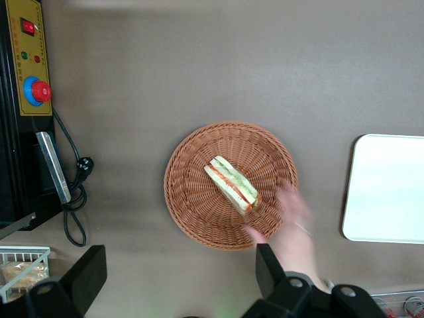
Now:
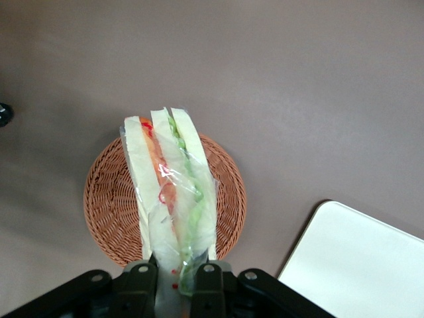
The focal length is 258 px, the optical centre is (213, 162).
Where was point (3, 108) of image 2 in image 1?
[87, 160]
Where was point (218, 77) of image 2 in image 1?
[232, 72]
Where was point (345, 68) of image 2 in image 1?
[333, 21]
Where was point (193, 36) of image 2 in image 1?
[202, 49]
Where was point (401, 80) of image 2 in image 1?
[388, 9]
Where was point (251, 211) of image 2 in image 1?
[299, 169]
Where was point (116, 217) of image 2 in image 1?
[194, 212]
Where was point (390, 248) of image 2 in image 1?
out of view
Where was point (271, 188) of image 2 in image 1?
[309, 144]
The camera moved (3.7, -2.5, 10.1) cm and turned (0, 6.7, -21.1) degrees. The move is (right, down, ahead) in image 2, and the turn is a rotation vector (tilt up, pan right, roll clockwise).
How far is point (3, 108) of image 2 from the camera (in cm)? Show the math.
In image 1: (87, 160)
Lens distortion: small
Corrected for the turn = (87, 160) rotated by (0, -6.7, 21.1) degrees = (58, 106)
Shift in x = 58 − 3 = 55 px
Pixels from centre = 58 − 213 = -155 px
Depth = (focal length × move right − pixels from centre × move ahead) / shift = (258 × 3.7 − (-155) × 10.1) / 55 = (954.6 − (-1565.5)) / 55 = 2520.1 / 55 = 45.8 cm
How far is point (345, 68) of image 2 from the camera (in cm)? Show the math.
In image 1: (333, 21)
Lens distortion: small
Corrected for the turn = (333, 21) rotated by (0, -6.7, 21.1) degrees = (338, 73)
Shift in x = 338 − 345 = -7 px, too small to triangulate
Depth ≈ 48.4 cm
